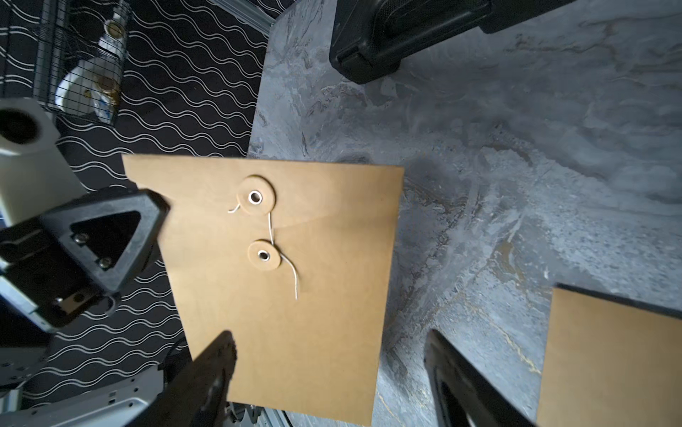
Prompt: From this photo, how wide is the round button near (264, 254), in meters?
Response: approx. 0.023 meters

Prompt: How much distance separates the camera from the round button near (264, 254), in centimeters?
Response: approx. 16.6 centimeters

